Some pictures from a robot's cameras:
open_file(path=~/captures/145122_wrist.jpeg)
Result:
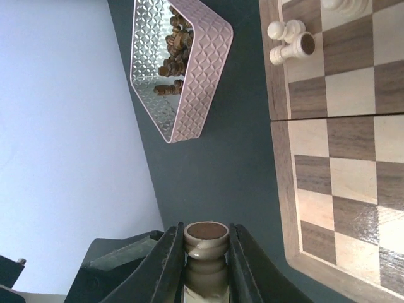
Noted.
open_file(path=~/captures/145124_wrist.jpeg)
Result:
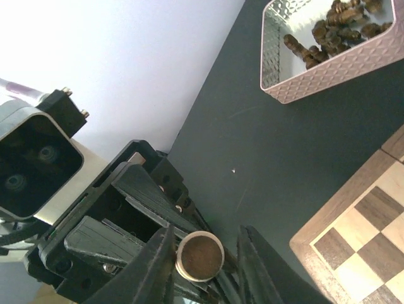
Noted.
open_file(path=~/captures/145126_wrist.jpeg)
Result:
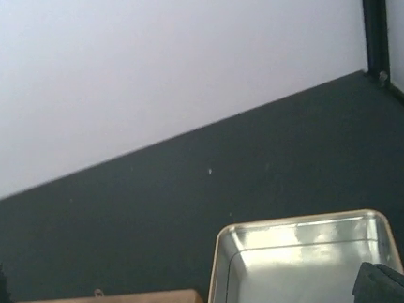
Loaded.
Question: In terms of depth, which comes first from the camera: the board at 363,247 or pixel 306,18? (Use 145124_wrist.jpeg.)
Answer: The board at 363,247

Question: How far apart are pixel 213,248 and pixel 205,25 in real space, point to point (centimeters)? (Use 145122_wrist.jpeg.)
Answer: 23.9 cm

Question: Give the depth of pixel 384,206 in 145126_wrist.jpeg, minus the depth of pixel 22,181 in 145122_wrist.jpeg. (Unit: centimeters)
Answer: -8.5 cm

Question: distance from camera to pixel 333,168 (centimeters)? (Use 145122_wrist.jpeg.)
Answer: 18.0 cm

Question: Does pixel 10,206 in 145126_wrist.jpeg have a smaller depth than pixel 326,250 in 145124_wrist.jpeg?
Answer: No

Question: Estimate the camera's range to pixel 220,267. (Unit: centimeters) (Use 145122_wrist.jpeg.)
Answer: 8.4 cm

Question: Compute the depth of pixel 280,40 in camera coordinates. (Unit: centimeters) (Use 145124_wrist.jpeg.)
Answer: 43.1 cm

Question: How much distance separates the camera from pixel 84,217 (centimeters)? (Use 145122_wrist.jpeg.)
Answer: 60.6 cm

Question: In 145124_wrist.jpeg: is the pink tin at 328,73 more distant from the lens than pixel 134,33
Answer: No

